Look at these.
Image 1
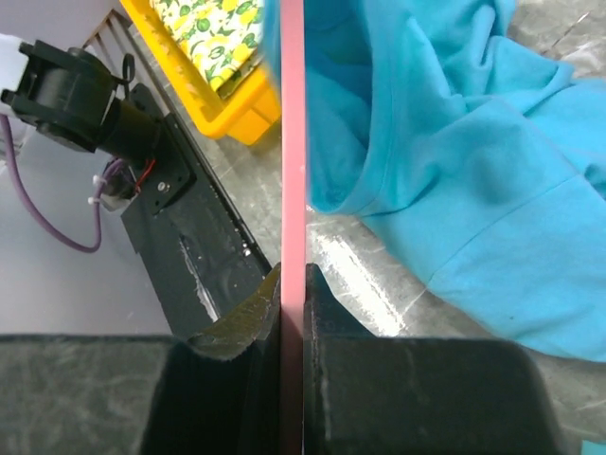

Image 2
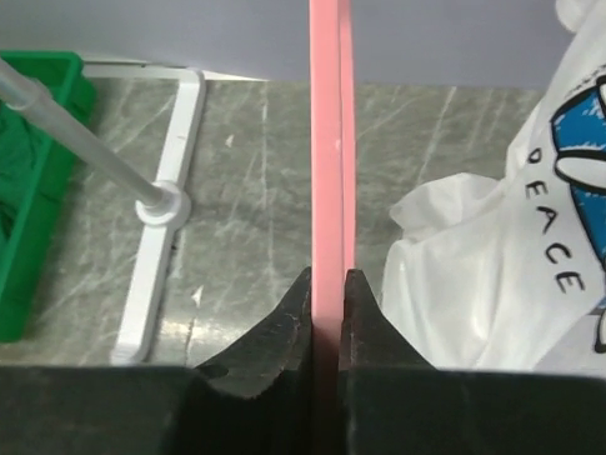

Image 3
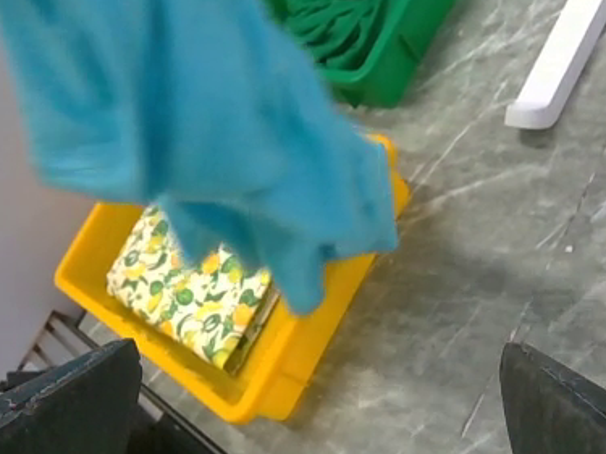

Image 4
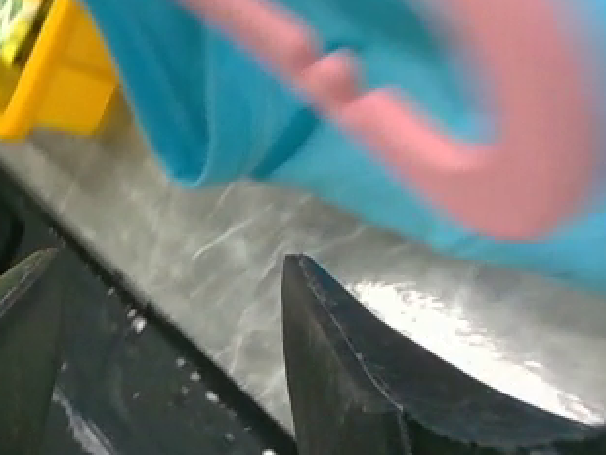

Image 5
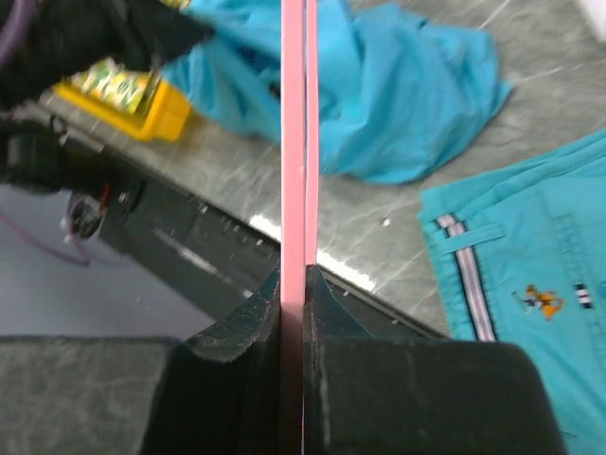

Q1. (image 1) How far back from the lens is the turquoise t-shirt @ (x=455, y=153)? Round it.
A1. 21cm

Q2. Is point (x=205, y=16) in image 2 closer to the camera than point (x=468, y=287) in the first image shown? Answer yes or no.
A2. no

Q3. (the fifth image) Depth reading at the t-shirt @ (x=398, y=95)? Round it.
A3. 32cm

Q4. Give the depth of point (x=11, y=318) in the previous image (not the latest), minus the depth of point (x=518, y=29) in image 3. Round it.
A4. -45cm

